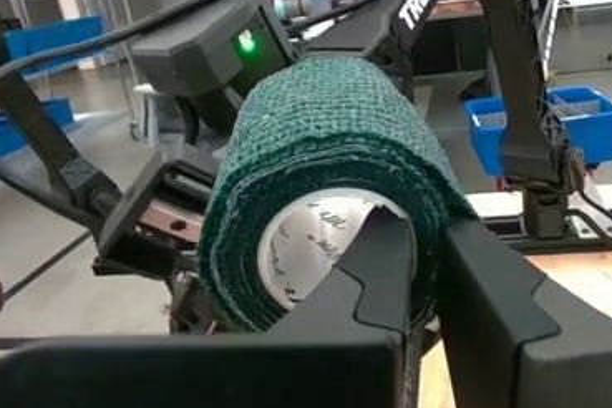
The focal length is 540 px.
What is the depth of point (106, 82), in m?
4.394
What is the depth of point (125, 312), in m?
2.147
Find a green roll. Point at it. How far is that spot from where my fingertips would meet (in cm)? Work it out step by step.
Where the fingertips would meet: at (425, 223), depth ≈ 10.9 cm
Green roll: at (332, 135), depth ≈ 9.5 cm
Forward = object depth - fingertip depth = 9.5 - 10.9 = -1.4 cm
Right of the fingertips ≈ -1.8 cm
Down from the fingertips ≈ -1.8 cm
Distance = √(forward² + right² + down²) = √((-1.4)² + (-1.8)² + (-1.8)²) = 2.9 cm
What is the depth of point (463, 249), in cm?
8.2
